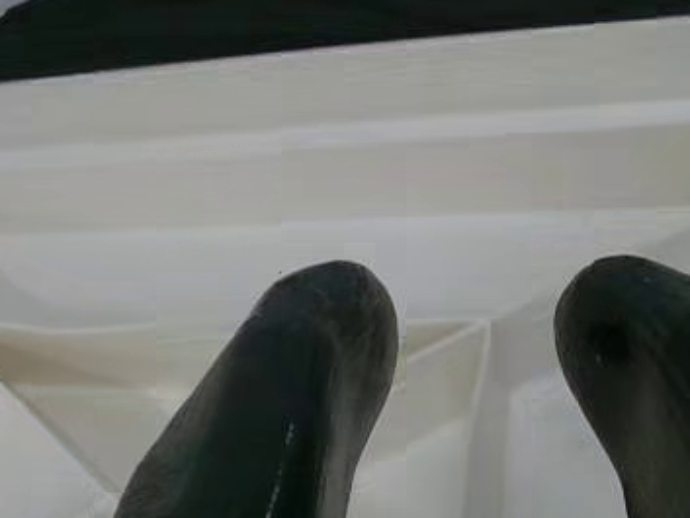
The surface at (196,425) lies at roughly 6.8 cm from the camera.
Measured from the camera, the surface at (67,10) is 45.7 cm away.
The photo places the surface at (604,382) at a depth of 8.6 cm.
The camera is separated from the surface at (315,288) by 8.7 cm.
